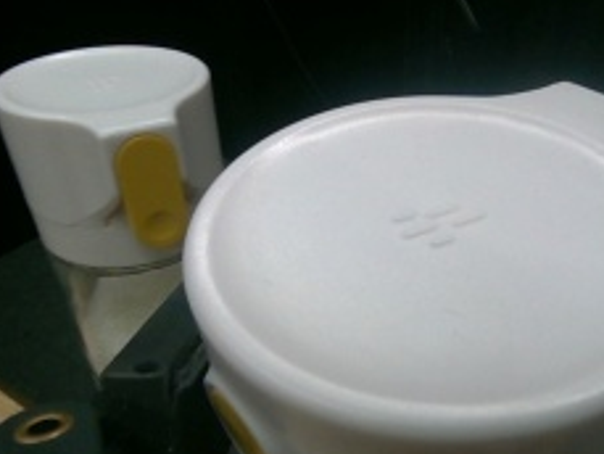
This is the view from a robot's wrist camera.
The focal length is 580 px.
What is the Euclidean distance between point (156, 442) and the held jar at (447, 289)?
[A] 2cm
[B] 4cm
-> B
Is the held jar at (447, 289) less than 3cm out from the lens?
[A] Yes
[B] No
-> B
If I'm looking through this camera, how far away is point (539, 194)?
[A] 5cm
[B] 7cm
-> B
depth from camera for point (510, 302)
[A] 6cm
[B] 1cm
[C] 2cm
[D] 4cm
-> A
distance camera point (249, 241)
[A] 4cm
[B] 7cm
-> B
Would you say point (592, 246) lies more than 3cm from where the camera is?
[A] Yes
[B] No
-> A
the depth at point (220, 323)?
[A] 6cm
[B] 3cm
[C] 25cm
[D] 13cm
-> A
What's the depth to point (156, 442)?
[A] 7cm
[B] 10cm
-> A
